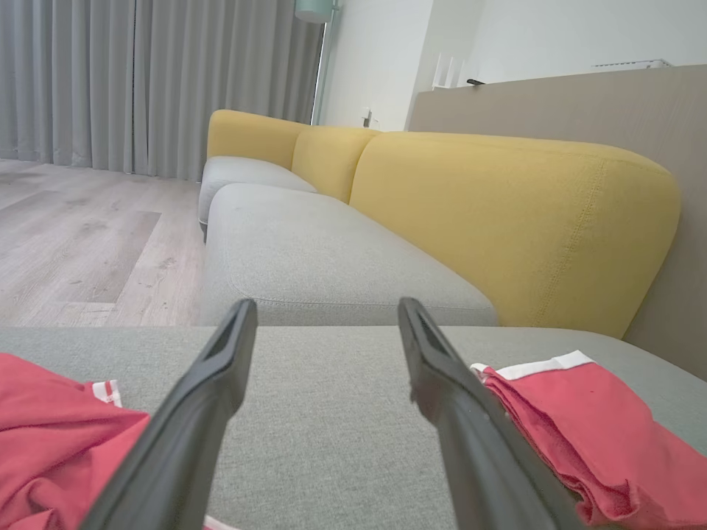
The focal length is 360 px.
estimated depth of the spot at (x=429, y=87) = 184.2cm.
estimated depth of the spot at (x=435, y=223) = 105.8cm.
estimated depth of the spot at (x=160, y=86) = 289.7cm.
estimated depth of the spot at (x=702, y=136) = 77.9cm.
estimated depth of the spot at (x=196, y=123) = 308.6cm.
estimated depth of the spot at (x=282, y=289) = 58.3cm.
